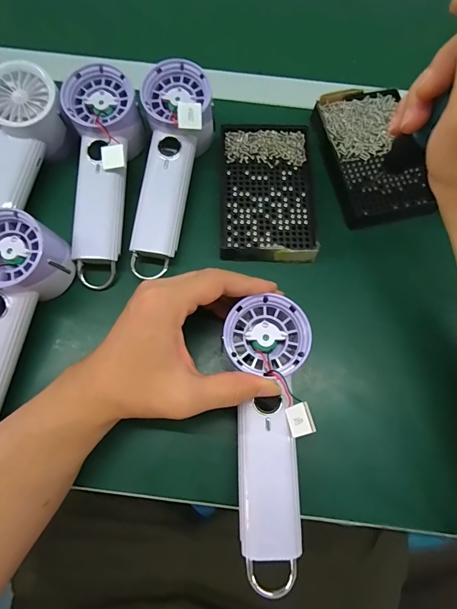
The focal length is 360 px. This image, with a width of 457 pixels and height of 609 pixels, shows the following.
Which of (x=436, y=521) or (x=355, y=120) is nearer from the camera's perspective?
(x=436, y=521)

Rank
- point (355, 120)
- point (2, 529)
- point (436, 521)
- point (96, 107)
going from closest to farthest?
point (2, 529) < point (436, 521) < point (96, 107) < point (355, 120)

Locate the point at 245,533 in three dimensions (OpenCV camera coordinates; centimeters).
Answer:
(1.1, 15.4, 23.9)

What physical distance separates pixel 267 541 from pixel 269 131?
353mm

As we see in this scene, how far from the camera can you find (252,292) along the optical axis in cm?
26.0

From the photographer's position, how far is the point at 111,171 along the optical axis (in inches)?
12.45

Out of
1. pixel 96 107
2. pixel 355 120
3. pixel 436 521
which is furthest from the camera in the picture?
pixel 355 120

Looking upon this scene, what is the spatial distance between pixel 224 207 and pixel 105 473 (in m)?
0.248

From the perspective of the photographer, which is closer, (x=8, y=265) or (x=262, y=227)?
(x=8, y=265)

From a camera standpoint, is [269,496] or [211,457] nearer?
[269,496]

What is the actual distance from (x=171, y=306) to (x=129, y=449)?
13.6 cm

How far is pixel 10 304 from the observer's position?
27.9 centimetres

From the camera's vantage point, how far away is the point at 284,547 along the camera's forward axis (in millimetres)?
234

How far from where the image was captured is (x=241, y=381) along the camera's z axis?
237mm

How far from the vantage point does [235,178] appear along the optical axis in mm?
345

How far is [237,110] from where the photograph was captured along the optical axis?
1.286 ft

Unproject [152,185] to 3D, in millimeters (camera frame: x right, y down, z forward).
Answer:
(-69, -107, 322)

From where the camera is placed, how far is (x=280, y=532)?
0.775 ft

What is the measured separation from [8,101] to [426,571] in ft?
3.604

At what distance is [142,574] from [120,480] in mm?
195

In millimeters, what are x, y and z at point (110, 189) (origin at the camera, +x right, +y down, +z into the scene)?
(-106, -103, 318)

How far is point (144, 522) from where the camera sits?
1.370ft
